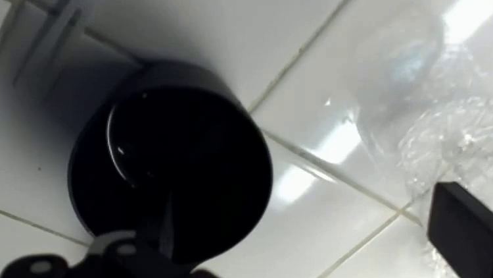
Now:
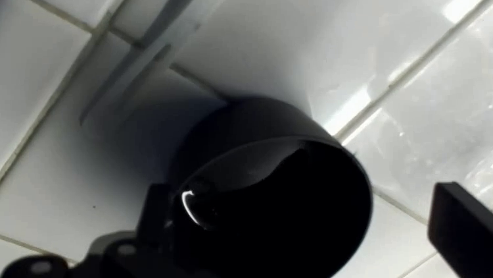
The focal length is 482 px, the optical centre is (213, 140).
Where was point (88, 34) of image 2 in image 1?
[8, 3]
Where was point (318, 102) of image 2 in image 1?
[232, 66]
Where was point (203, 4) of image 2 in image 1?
out of view
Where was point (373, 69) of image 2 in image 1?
[280, 33]
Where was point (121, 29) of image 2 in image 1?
out of view
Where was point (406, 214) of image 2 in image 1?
[343, 181]
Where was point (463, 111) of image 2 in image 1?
[380, 75]
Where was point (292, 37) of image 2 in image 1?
[194, 2]
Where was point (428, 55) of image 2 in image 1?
[332, 18]
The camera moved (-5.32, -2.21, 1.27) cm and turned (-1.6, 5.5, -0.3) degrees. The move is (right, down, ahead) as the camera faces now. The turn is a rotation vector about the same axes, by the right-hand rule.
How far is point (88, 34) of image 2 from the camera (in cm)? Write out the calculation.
Same point in image 1: (8, 3)
Lens distortion: small
Without the rotation = (8, 3) rotated by (1.6, -5.5, 0.3) degrees = (-50, -20)
Shift in x = -50 − 88 = -138 px
Pixels from centre = -50 − 213 = -263 px
Depth = (focal length × move right − pixels from centre × move ahead) / shift = (482 × (-5.32) − (-263) × 1.27) / (-138) = (-2564.24 − (-334.01)) / (-138) = -2230.23 / (-138) = 16.2 cm
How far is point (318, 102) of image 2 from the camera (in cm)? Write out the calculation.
Same point in image 1: (232, 66)
Lens distortion: small
Without the rotation = (232, 66) rotated by (1.6, -5.5, 0.3) degrees = (186, 52)
Shift in x = 186 − 318 = -132 px
Pixels from centre = 186 − 213 = -27 px
Depth = (focal length × move right − pixels from centre × move ahead) / shift = (482 × (-5.32) − (-27) × 1.27) / (-132) = (-2564.24 − (-34.29)) / (-132) = -2529.95 / (-132) = 19.2 cm
